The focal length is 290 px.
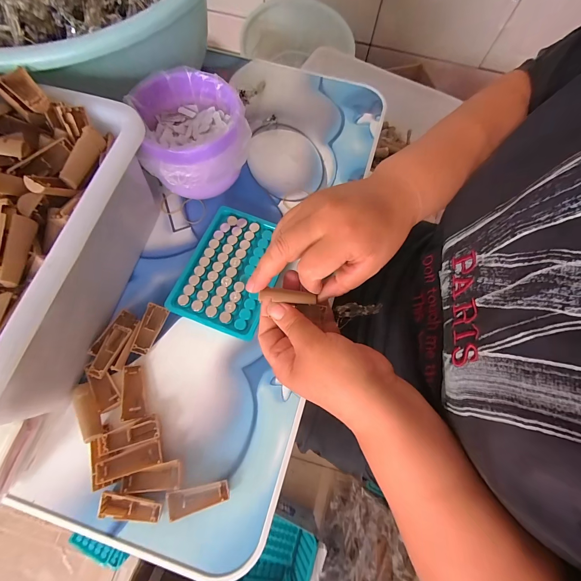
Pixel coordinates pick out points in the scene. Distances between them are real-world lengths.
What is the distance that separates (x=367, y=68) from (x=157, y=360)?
74.4cm

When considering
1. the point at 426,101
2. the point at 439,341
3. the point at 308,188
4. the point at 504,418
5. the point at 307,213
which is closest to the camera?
the point at 504,418

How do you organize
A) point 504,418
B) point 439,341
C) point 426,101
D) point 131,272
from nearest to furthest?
1. point 504,418
2. point 439,341
3. point 131,272
4. point 426,101

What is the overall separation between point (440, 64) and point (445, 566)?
1340 mm

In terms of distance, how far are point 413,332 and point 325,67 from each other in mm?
671

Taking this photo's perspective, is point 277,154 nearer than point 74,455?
No

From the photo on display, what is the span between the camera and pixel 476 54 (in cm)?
99.1

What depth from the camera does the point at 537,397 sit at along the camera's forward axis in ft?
0.518

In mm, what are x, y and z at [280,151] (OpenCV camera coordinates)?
(-13, -179, 377)

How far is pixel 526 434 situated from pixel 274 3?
116.5cm

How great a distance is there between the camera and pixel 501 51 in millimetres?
971

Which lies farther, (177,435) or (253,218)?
(253,218)

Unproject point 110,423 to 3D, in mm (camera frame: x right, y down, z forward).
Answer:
(-166, 123, 269)

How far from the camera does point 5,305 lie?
19.5cm

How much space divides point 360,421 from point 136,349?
8.59 inches

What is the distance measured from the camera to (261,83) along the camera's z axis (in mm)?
407

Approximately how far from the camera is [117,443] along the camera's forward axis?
0.843ft

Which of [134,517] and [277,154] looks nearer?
[134,517]

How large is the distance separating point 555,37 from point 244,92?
3.846 ft

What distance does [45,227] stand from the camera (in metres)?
0.231

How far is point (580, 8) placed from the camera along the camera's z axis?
85.2 cm

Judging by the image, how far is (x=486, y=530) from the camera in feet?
0.584

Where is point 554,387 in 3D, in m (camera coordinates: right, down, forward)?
(0.140, 0.052, 0.154)
